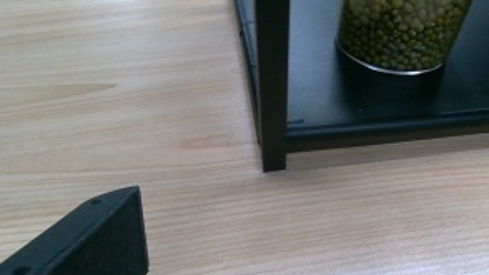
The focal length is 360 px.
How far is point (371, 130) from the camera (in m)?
0.153
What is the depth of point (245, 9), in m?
0.230
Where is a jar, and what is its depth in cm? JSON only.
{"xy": [401, 15], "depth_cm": 16.7}
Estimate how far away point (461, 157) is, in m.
0.162
